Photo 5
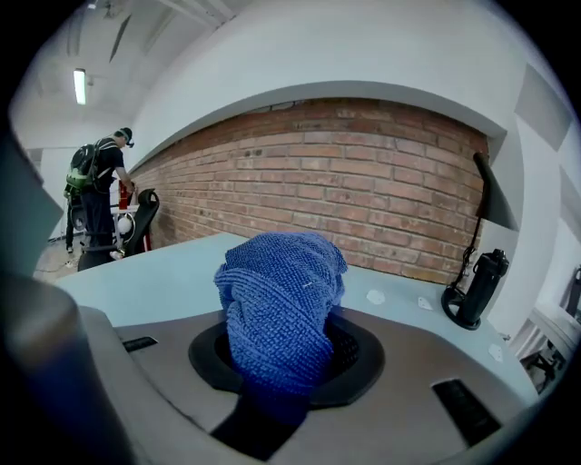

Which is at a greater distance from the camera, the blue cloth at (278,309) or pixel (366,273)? pixel (366,273)
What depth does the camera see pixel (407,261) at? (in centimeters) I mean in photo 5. 43.4
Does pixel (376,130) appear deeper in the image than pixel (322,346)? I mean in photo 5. Yes
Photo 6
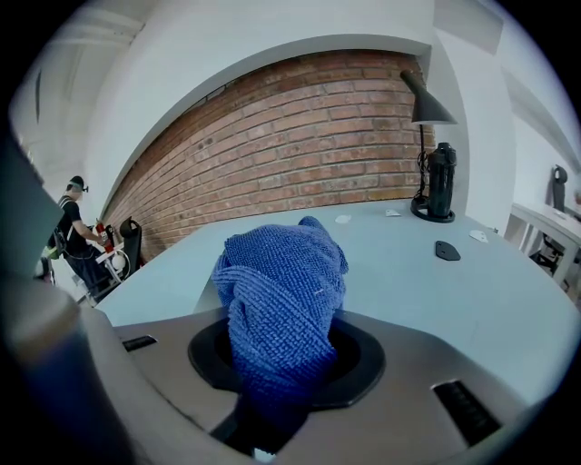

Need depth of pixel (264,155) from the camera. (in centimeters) 57.1
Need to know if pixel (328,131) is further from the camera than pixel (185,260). Yes
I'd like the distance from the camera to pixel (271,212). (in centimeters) 68.7
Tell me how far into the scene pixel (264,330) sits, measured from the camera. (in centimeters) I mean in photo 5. 6.1
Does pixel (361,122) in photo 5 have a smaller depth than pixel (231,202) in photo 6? Yes
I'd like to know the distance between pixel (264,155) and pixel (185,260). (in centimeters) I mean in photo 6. 53.4
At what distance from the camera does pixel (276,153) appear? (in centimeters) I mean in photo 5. 58.1
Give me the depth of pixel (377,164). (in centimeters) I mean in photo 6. 48.2
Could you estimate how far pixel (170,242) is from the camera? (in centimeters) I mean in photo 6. 103.5
